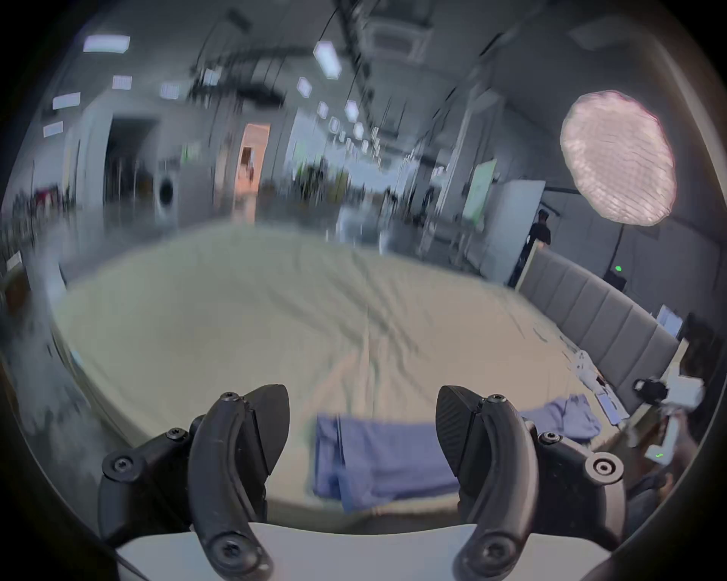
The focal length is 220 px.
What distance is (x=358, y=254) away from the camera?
1.033m

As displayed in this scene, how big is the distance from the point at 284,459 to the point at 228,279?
507 mm

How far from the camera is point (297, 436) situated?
25.1cm

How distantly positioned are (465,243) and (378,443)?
14.080 ft

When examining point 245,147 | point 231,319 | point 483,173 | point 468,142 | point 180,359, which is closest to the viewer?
point 180,359

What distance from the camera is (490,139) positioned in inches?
178.06

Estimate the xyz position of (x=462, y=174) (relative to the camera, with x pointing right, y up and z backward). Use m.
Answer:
(2.787, 3.310, -5.137)

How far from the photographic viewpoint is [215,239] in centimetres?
78.8

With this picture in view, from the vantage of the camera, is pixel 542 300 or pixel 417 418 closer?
pixel 417 418

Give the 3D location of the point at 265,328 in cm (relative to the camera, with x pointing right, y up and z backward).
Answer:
(-20.9, -8.0, -42.5)

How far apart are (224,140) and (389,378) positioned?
27.151 feet

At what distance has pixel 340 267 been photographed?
0.827 meters

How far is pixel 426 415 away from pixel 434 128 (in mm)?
8342

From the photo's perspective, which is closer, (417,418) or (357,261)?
(417,418)

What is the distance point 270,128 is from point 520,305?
25.779ft

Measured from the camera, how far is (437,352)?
1.656ft

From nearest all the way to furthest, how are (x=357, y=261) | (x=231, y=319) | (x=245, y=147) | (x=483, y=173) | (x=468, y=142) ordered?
(x=231, y=319) → (x=357, y=261) → (x=483, y=173) → (x=468, y=142) → (x=245, y=147)

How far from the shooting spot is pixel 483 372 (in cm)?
46.8

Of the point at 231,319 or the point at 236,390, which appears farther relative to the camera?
the point at 231,319

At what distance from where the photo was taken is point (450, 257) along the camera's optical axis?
4136mm

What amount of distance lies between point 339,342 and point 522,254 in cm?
311.9

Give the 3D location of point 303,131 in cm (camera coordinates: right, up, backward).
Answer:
(-200.9, 532.4, -568.1)

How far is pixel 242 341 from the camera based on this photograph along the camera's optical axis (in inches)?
14.79
